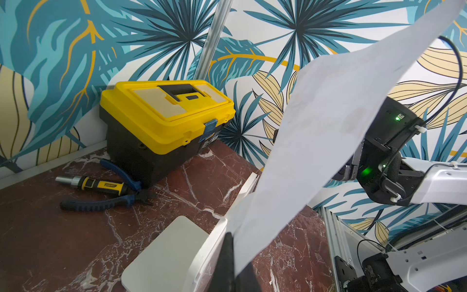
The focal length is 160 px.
Q1. Is the screwdriver at x=93, y=183 within a radius of 60 cm around the gripper fingertips? (Y/N)
A1. Y

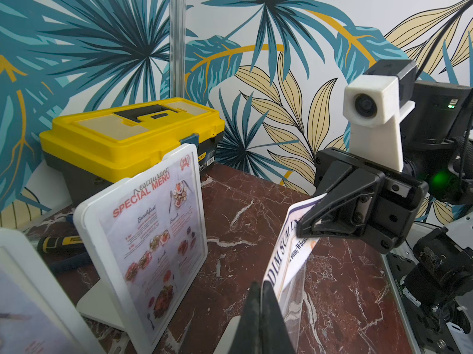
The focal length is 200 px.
Q2. Is the screwdriver at x=60, y=245 within a radius of 81 cm around the gripper fingertips? (Y/N)
A2. Y

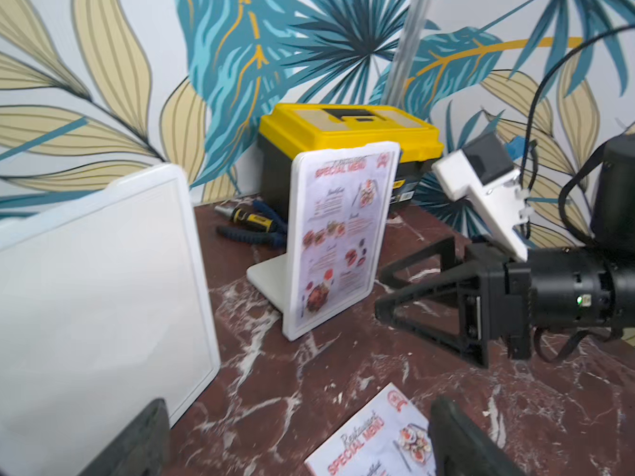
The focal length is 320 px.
Q3. Is the white plastic rack at x=267, y=279 within a radius of 88 cm around the gripper fingertips? (Y/N)
A3. Y

